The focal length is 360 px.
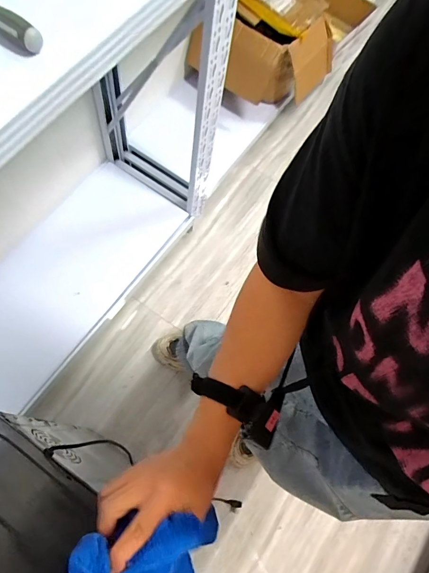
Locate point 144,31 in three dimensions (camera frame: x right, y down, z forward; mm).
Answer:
(-117, -405, 623)

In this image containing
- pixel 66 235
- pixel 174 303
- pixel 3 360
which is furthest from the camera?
pixel 174 303

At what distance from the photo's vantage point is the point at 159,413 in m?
1.177

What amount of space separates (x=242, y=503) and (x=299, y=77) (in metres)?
1.597

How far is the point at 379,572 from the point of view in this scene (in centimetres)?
108.6

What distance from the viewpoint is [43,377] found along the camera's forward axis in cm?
112.4

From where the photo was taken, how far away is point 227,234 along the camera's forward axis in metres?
1.514

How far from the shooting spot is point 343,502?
24.95 inches

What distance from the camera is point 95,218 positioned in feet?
4.064

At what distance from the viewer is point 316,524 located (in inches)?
43.58

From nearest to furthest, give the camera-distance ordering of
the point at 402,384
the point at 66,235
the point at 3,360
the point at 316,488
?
the point at 402,384
the point at 316,488
the point at 3,360
the point at 66,235

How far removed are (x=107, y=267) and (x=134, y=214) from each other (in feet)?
0.693

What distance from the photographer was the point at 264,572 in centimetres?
104.3

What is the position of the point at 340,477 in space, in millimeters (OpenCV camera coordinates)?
(205, 316, 578)

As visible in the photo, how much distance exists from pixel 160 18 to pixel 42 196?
807 millimetres

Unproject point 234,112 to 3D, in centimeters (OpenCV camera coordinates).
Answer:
(6.6, -63.0, 141.7)

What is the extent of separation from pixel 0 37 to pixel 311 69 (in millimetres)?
1342

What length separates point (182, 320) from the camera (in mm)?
1333

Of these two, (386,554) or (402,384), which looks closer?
(402,384)

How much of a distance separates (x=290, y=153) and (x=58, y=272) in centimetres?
122.1

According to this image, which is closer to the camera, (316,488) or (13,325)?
(316,488)

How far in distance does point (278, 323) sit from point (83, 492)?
0.334 m
